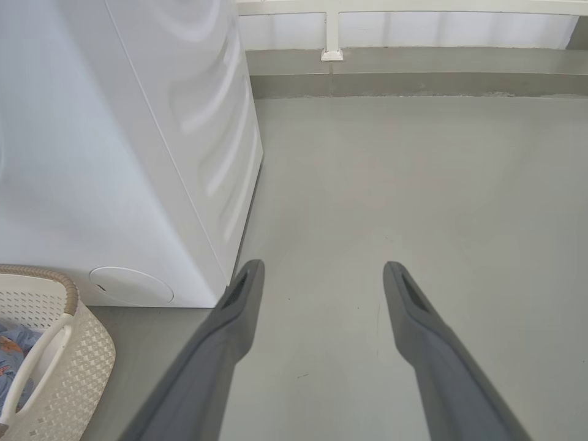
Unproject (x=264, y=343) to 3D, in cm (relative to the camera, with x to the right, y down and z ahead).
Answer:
(-3.7, 15.5, 38.3)

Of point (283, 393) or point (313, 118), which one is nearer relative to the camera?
point (283, 393)

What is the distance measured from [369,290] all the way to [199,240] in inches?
9.21

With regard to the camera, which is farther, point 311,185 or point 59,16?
point 311,185

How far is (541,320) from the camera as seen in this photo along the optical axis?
1.168 ft

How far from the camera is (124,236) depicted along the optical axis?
0.302m

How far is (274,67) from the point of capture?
0.799 meters

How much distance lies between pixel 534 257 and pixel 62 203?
1.912ft

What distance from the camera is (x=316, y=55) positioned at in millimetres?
830

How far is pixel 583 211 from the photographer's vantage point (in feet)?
1.520

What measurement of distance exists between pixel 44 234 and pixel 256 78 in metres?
0.617

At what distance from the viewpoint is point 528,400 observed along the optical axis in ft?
0.982

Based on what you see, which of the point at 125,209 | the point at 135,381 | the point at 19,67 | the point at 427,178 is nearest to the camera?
the point at 19,67

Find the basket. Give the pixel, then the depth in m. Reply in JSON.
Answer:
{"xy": [75, 356], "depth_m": 0.309}

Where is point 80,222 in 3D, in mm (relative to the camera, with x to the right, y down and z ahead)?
(-200, 2, 291)

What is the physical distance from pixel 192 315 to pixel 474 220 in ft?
1.508

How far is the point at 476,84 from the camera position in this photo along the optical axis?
73.7 centimetres

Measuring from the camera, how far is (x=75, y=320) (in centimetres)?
31.0
